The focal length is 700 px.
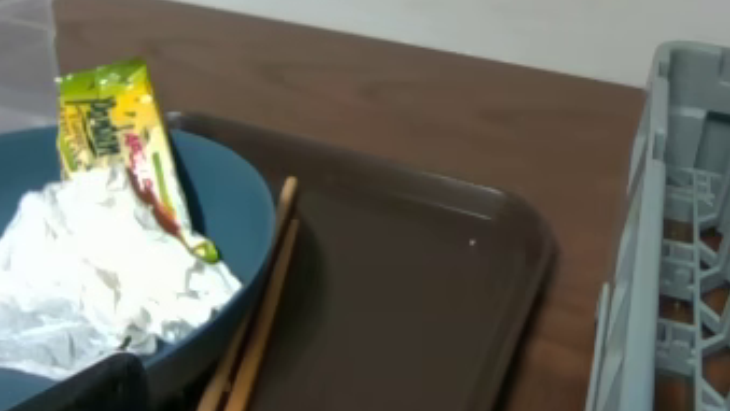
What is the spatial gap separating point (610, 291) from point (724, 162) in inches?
6.92

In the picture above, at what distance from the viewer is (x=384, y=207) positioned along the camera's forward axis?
0.421 meters

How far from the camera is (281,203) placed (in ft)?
1.360

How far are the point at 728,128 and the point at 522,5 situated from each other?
0.224 m

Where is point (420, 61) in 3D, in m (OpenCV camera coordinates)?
(0.050, -0.126, 0.603)

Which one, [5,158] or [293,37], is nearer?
[5,158]

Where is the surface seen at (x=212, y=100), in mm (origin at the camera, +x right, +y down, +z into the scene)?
(-110, -79, 538)

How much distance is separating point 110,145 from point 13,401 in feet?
0.432

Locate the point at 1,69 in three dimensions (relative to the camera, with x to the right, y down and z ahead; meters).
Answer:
(-0.201, -0.078, 0.427)

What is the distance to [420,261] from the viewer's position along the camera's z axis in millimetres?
377

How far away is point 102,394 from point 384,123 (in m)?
0.428

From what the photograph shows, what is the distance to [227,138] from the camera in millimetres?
480

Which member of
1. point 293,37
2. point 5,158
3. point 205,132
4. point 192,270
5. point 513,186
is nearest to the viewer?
point 192,270

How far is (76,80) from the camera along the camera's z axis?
1.306ft

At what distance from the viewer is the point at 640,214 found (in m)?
0.250

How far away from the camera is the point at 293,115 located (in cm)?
52.0

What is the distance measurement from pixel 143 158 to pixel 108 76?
56 mm

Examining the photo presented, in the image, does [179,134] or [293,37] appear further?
[293,37]

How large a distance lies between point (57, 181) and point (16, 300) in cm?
8.2

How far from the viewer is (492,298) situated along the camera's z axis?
35.3 centimetres

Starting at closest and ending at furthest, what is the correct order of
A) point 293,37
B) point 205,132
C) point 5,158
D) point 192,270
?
point 192,270, point 5,158, point 205,132, point 293,37

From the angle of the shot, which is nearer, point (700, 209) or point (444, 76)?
point (700, 209)

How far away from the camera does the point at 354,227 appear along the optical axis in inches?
15.90
